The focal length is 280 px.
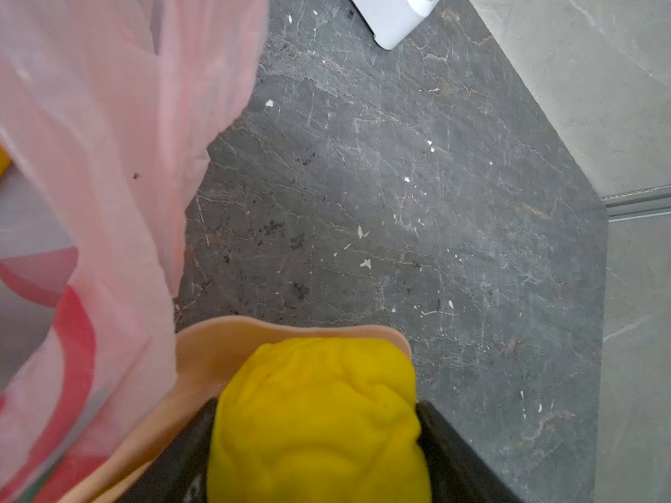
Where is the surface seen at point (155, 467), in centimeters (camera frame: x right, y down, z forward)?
(-4.2, 4.7, 6.3)

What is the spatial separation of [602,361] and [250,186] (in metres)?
0.677

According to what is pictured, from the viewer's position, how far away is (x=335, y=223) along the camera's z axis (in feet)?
0.718

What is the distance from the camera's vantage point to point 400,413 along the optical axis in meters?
0.077

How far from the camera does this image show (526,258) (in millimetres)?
382

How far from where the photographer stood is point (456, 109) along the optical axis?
323 millimetres

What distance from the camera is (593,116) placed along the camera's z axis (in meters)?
0.468

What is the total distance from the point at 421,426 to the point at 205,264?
0.137 m

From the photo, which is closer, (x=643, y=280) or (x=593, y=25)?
(x=593, y=25)

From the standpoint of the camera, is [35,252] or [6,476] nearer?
[6,476]

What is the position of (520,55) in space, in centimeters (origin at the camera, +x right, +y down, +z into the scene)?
(26.0, -26.1, 41.6)

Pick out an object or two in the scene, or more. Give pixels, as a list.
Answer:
- yellow lemon (318, 414)
- peach bowl (205, 356)

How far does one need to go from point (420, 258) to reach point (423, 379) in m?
0.102

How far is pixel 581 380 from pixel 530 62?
44.4cm

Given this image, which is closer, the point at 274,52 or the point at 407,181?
the point at 274,52

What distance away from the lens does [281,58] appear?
0.205 metres

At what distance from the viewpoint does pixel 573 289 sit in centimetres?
45.4

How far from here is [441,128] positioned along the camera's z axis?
30.5cm
